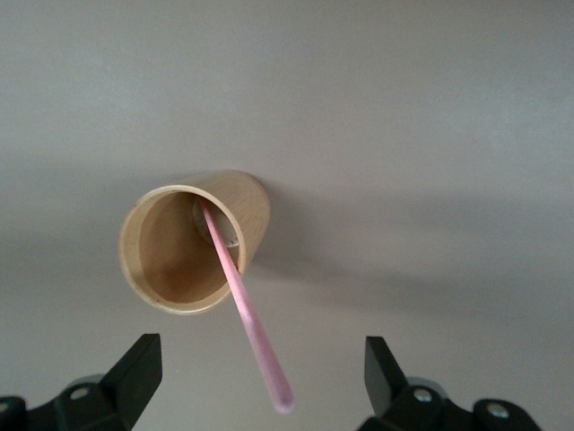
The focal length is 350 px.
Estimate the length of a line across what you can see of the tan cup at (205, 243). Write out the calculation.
Actual size ~ 7.6 cm
Endpoints: (141, 197), (244, 271)
Size in pixels = sqrt((244 - 141)**2 + (271 - 197)**2) = 127 px
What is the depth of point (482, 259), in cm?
32.9
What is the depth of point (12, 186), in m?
0.343
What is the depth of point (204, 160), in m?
0.325
